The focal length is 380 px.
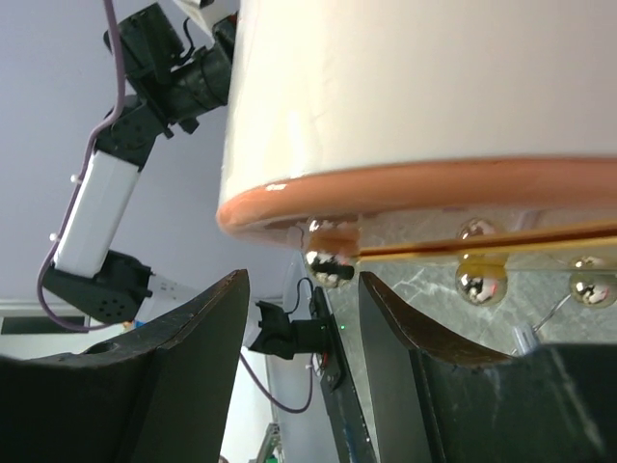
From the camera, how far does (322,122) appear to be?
83 mm

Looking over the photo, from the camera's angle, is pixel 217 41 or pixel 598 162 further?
pixel 217 41

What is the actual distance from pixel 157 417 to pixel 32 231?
0.865 meters

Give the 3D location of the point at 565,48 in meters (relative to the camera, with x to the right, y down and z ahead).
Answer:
(0.044, -0.032, 0.065)

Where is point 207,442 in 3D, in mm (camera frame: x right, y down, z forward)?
(-27, 54, 95)

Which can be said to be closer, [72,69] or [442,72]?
[442,72]

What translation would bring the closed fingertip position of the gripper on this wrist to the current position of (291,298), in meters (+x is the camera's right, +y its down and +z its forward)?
(-0.057, 0.160, 0.831)

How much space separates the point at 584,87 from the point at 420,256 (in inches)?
4.02

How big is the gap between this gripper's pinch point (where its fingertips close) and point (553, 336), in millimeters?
237

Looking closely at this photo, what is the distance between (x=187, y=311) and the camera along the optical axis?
10.0 cm

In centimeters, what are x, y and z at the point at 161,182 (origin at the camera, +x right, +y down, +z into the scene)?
(-31.4, -9.5, 76.9)

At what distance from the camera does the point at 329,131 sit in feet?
0.267

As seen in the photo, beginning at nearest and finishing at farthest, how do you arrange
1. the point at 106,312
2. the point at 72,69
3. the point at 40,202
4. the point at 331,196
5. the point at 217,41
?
the point at 331,196 < the point at 217,41 < the point at 106,312 < the point at 72,69 < the point at 40,202

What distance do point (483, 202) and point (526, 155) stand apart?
0.011 metres

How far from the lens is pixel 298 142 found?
0.285ft

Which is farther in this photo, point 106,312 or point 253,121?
point 106,312

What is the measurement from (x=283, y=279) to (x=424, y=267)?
0.640 m

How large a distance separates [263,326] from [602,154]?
62.9 cm

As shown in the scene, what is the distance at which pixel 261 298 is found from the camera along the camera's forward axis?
3.440 feet

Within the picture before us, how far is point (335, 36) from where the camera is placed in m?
0.083

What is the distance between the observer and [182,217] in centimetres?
83.2

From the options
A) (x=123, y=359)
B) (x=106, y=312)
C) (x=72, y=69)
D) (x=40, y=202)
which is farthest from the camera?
(x=40, y=202)

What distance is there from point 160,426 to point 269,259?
3.036 ft

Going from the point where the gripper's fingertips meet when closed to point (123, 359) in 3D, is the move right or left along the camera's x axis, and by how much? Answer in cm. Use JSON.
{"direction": "left", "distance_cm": 2.6}

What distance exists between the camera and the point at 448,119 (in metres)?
0.070

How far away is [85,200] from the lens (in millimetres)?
440

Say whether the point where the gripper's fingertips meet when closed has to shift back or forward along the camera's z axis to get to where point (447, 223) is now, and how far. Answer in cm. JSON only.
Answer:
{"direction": "back", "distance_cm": 5.4}
